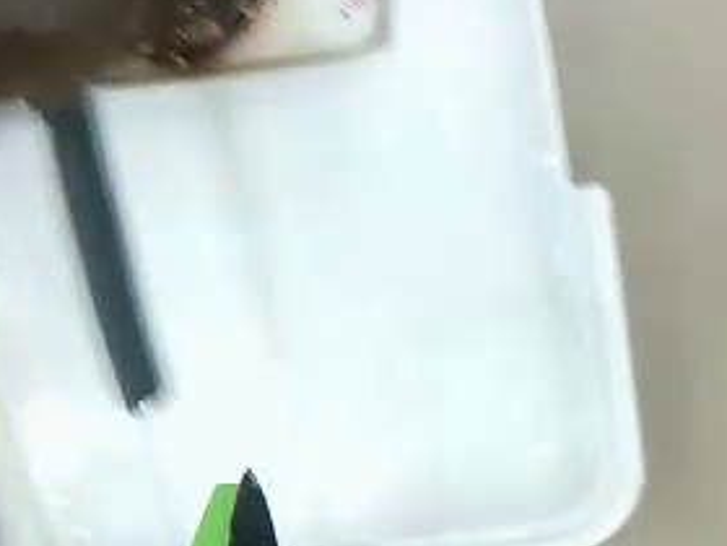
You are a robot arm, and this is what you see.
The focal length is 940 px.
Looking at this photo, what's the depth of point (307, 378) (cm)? 44 cm
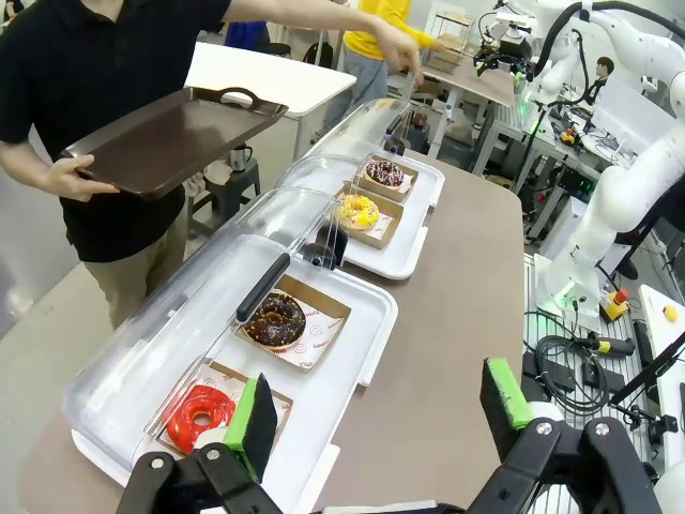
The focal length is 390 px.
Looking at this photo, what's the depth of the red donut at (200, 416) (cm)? 42 cm
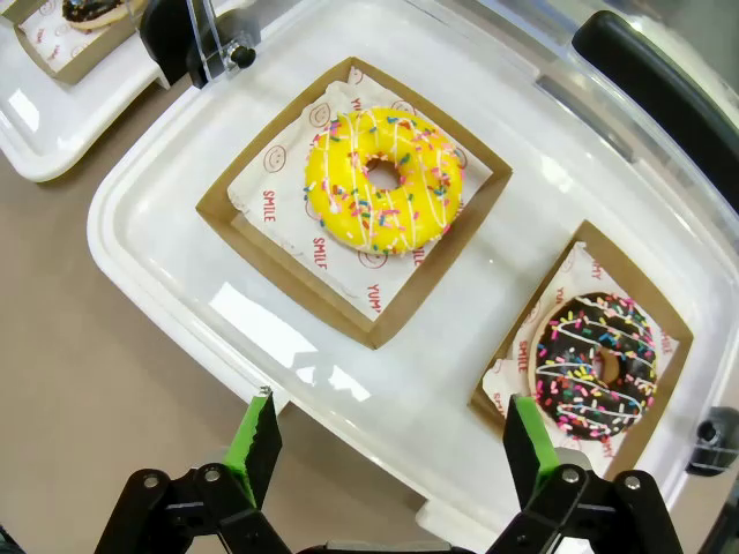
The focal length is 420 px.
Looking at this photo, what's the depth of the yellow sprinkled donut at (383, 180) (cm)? 25 cm
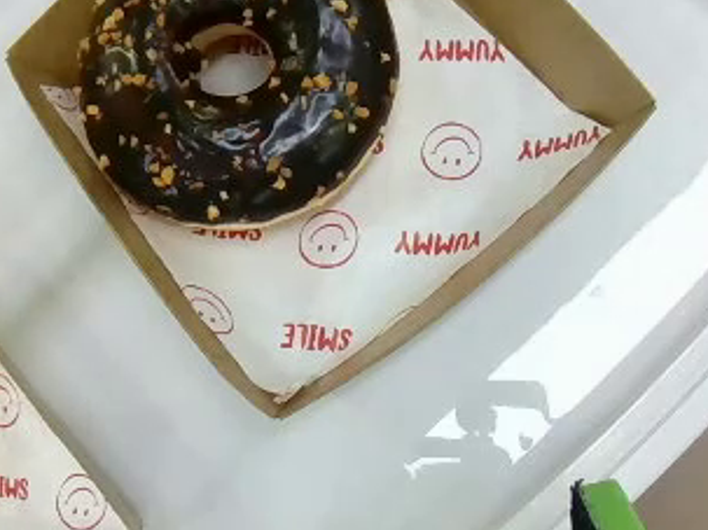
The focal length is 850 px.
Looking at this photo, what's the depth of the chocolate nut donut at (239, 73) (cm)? 24 cm
